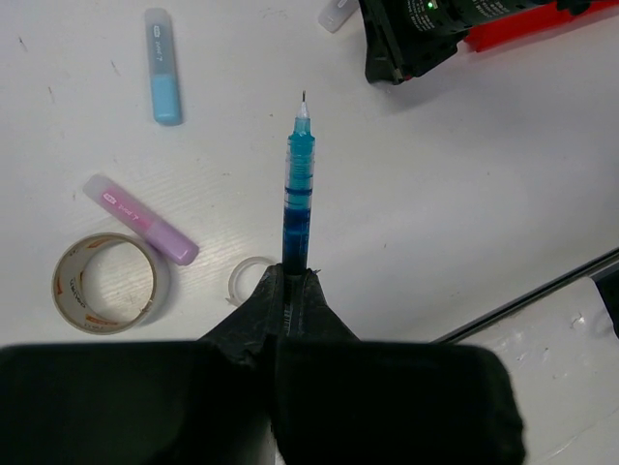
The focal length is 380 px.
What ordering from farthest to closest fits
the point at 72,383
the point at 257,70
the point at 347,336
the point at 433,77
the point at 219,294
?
the point at 433,77
the point at 257,70
the point at 219,294
the point at 347,336
the point at 72,383

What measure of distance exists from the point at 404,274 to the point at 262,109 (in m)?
0.224

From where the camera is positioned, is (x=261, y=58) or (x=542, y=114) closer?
(x=261, y=58)

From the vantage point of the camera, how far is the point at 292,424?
31 mm

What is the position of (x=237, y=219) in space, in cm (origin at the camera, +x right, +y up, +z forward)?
(-7.1, 1.6, 37.6)

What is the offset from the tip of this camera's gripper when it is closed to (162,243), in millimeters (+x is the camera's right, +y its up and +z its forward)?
(-129, 10, 197)

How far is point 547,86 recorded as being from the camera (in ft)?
1.445

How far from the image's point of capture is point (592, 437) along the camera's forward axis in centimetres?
40.4

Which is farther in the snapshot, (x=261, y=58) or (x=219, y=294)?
(x=261, y=58)

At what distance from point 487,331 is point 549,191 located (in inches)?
6.94

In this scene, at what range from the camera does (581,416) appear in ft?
1.322

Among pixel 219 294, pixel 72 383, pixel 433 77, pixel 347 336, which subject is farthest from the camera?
pixel 433 77

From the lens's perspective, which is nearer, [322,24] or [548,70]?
[322,24]

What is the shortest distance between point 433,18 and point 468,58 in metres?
0.187

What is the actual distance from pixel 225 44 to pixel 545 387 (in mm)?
493

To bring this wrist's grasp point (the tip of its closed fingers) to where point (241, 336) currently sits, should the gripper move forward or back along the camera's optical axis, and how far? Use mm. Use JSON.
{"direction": "back", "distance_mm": 68}

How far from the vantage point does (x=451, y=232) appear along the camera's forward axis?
405mm

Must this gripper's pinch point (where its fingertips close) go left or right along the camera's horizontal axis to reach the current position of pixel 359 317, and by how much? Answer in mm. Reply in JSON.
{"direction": "right", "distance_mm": 56}

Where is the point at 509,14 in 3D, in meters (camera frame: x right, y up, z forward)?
(0.126, 0.140, 0.237)

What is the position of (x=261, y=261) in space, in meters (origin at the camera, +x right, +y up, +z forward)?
(-0.047, -0.024, 0.373)

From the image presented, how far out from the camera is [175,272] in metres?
0.362

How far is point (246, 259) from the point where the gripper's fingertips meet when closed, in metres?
0.230

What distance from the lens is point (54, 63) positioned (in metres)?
0.365

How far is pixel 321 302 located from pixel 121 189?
1.057ft

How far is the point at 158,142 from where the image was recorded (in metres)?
0.372

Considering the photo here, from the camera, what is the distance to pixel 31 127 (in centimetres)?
35.7

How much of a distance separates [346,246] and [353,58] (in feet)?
0.670
